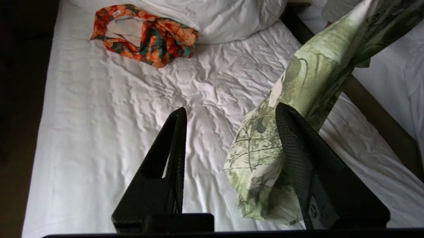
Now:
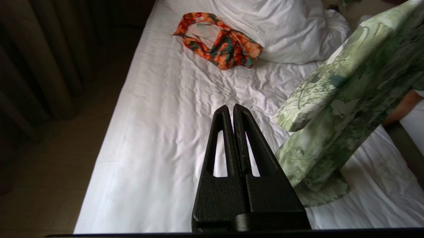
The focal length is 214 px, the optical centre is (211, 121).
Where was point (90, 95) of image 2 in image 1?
[19, 130]
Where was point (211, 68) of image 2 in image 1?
[146, 69]
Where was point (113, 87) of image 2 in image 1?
hidden
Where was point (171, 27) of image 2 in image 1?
[86, 31]
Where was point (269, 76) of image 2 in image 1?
[213, 62]
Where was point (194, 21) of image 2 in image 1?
[112, 18]
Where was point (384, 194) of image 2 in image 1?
[354, 159]
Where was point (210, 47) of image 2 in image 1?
[138, 45]
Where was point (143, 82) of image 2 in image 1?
[64, 110]
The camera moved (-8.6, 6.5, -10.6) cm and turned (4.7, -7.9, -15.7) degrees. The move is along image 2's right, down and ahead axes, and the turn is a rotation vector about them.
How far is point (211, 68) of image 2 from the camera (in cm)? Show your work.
In image 1: (146, 69)
Lens distortion: small
Without the rotation = (146, 69) rotated by (-4.7, 7.9, 15.7) degrees = (191, 77)
Shift in x = 191 - 211 = -20 px
Pixels from centre = 191 - 211 = -20 px
Depth = (focal length · move right - pixels from centre · move ahead) / shift = (214 · (-8.6) - (-20) · (-10.6)) / (-20) = (-1840.4 - 212) / (-20) = -2052.4 / (-20) = 102.6 cm
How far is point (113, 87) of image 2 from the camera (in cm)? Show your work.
In image 1: hidden, so can't triangulate
Estimated depth ≈ 159.3 cm
